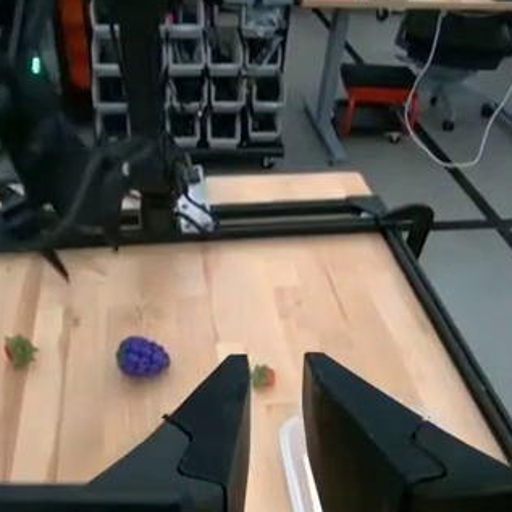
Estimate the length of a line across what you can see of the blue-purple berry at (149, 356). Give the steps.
True size ≈ 6.1 cm
Edges: (117, 356), (168, 356)
Apparent size = 168 − 117 = 51 px
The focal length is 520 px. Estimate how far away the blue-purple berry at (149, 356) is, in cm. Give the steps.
Distance from the camera = focal length × true size ÷ apparent size = 520 × 6.1 ÷ 51 = 62.2 cm
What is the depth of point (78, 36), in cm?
251.8
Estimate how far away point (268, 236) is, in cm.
84.7
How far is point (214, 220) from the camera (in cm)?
84.7
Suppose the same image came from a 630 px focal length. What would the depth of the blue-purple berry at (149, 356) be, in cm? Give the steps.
Distance from the camera = focal length × true size ÷ apparent size = 630 × 6.1 ÷ 51 = 75.4 cm
